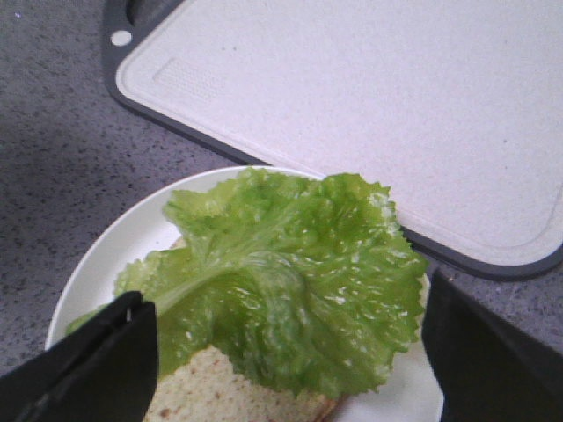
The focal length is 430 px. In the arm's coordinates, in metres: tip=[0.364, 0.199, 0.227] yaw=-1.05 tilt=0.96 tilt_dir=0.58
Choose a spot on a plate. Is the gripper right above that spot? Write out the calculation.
Plate: pixel (411, 397)
Going straight down, the gripper lands at: (304, 378)
Offset right in the image ≈ 0.045 m
Offset up in the image ≈ -0.003 m
Image right, in the arm's axes = (cos(yaw), sin(yaw)) = (cos(-1.05), sin(-1.05)) = (0.498, -0.867)
Image up, in the arm's axes = (-sin(yaw), cos(yaw)) = (0.867, 0.498)
Move = offset right · image right + offset up · image up = 0.045 · (0.498, -0.867) + (-0.003) · (0.867, 0.498) = (0.020, -0.041) m
New position = tip + move = (0.364, 0.199) + (0.020, -0.041) = (0.384, 0.158) m
Length of the move = √(0.020² + (-0.041)²) = 0.046 m
Lined up (within 0.02 m)? 0.046 ≥ 0.02, so no
